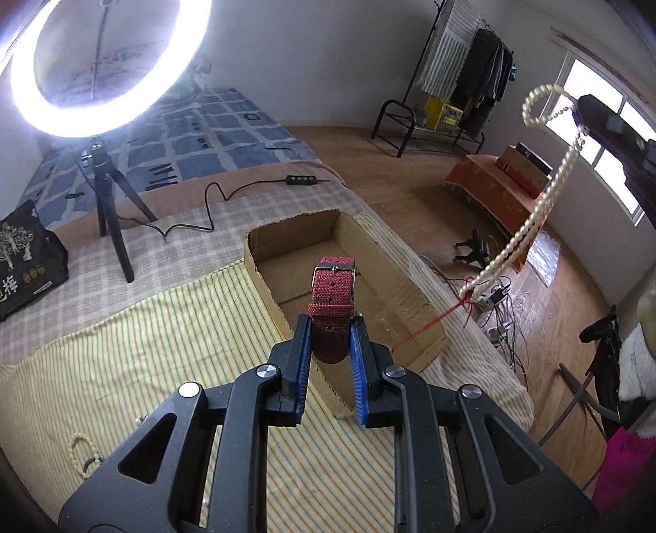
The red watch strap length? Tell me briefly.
5.5 centimeters or so.

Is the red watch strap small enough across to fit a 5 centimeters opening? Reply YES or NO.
YES.

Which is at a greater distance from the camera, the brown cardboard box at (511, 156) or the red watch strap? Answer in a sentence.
The brown cardboard box is further.

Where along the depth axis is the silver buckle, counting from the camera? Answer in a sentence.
Its depth is about 12.6 centimeters.

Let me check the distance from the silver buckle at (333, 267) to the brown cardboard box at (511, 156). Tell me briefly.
Approximately 192.6 centimeters.

